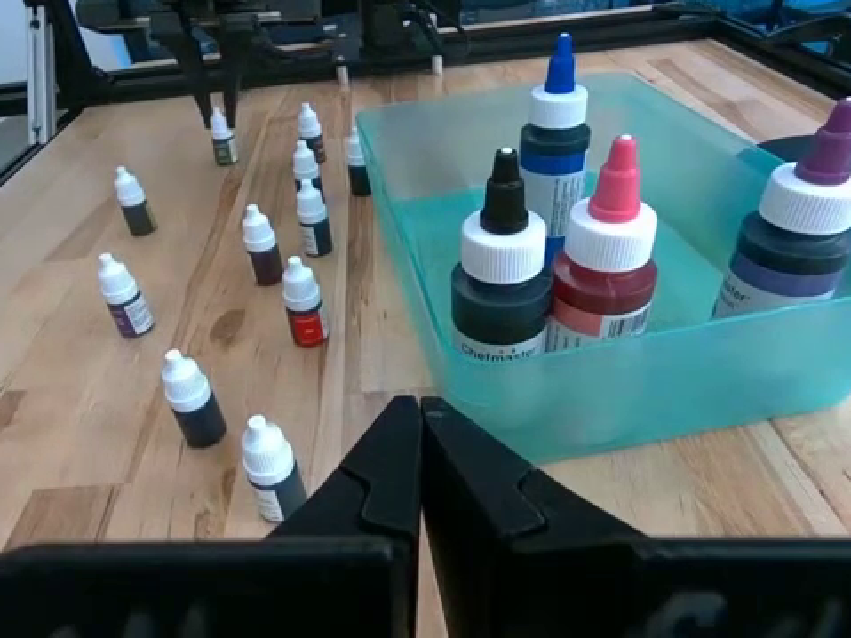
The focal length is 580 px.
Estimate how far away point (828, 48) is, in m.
0.520
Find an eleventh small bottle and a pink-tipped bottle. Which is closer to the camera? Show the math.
Eleventh small bottle: pixel (123, 297), depth ≈ 30.5 cm
Pink-tipped bottle: pixel (604, 272), depth ≈ 18.2 cm
Comparison: 18.2 < 30.5
Closer: pink-tipped bottle
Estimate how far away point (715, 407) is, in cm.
21.4
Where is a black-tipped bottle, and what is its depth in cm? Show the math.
Position in the image: (498, 299)
Edges: (462, 254), (542, 254)
Size in pixels = 542 - 462 = 80 px
True size ≈ 2.6 cm
Depth = focal length · true size / size in pixels = 580 · 2.6 / 80 = 18.9 cm
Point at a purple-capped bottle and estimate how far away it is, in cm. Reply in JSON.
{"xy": [795, 237], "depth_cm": 19.1}
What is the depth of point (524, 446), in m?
0.217
